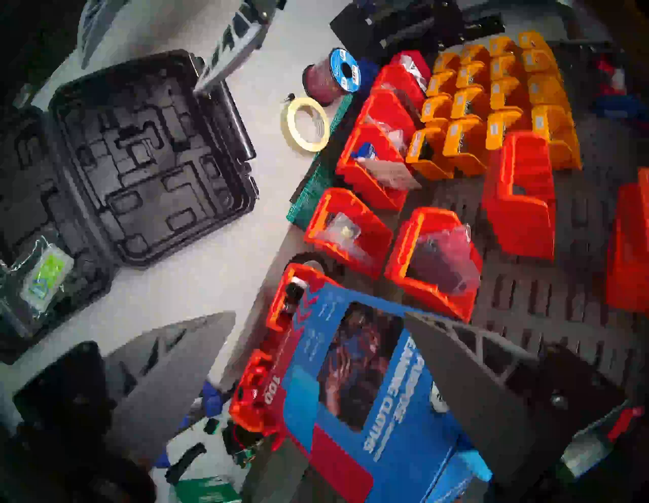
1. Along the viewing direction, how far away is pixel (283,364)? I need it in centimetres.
30.7 cm.
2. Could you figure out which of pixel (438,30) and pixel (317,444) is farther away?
Pixel (438,30).
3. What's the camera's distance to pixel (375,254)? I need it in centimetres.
47.6 cm.
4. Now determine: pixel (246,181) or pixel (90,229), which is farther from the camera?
Pixel (246,181).
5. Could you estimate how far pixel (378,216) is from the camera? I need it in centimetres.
53.5 cm.
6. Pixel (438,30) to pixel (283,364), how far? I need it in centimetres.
74.9 cm.
